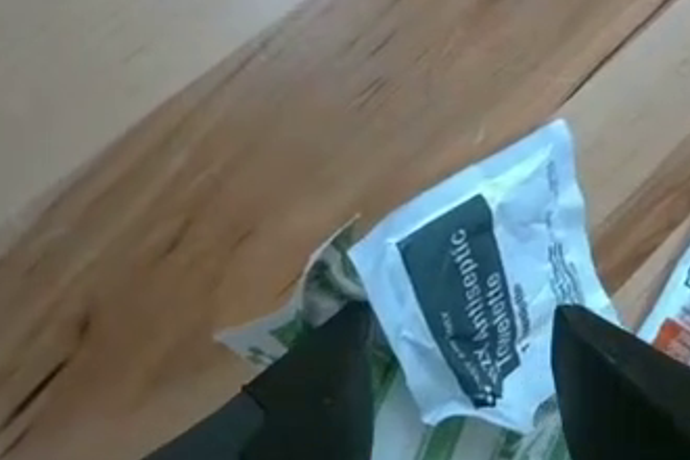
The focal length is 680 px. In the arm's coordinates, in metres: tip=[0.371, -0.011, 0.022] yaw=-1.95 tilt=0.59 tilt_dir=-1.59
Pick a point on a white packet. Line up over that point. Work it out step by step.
White packet: at (481, 293)
Where the gripper would land: (436, 324)
Error right in the image: about 0.010 m
Error up in the image: about 0.004 m
Image right, in the arm's axes = (cos(yaw), sin(yaw)) = (cos(-1.95), sin(-1.95)) = (-0.370, -0.929)
Image up, in the arm's axes = (-sin(yaw), cos(yaw)) = (0.929, -0.370)
Move = error right * image right + error up * image up = 0.010 * (-0.370, -0.929) + 0.004 * (0.929, -0.370) = (0.000, -0.011) m
Target = tip + move = (0.371, -0.011) + (0.000, -0.011) = (0.371, -0.022) m
Length of the move = sqrt(0.000^2 + (-0.011)^2) = 0.011 m
Lined up already (within 0.02 m)? 0.011 < 0.02, so yes
